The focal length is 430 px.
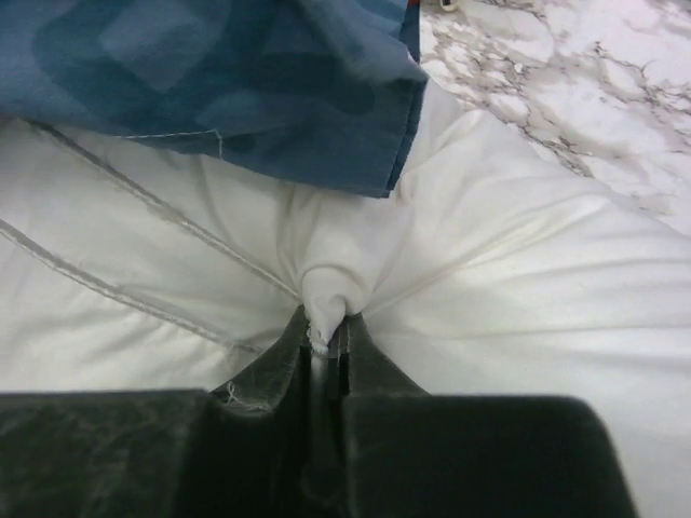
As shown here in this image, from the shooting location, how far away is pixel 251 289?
183 mm

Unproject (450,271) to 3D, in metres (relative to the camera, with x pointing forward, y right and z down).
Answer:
(0.186, 0.045, 0.005)

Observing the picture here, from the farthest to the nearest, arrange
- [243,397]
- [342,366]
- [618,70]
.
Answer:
1. [618,70]
2. [342,366]
3. [243,397]

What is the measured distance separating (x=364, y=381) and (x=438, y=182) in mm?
134

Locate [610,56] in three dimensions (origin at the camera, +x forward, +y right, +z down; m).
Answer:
(0.432, 0.270, -0.210)

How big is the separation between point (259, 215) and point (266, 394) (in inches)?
4.78

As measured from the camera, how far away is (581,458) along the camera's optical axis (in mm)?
31

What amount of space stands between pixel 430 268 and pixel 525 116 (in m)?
0.323

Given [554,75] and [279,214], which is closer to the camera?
[279,214]

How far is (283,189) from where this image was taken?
187 mm

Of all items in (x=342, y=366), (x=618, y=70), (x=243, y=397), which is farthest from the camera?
(x=618, y=70)

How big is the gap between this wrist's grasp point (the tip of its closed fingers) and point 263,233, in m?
0.055

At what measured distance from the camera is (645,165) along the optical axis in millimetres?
394

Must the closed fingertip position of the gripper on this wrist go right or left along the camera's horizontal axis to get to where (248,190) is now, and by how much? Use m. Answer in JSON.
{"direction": "left", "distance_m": 0.037}

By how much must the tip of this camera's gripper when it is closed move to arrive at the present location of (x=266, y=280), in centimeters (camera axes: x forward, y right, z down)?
(3.4, -2.8, -1.0)

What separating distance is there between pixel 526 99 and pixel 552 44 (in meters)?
0.074

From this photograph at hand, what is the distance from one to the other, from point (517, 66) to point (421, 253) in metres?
0.364

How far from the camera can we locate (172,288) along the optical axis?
7.10 inches

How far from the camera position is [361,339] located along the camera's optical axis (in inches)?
4.26

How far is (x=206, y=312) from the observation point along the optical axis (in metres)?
0.179

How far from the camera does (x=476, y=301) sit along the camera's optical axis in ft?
0.592

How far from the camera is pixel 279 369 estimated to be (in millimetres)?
89

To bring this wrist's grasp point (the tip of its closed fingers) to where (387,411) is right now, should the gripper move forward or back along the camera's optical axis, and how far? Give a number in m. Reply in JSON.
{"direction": "back", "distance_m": 0.116}

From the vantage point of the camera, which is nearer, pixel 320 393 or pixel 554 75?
pixel 320 393

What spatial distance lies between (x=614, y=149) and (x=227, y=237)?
1.277 ft

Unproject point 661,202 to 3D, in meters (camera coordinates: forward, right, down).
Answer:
(0.382, 0.285, -0.053)
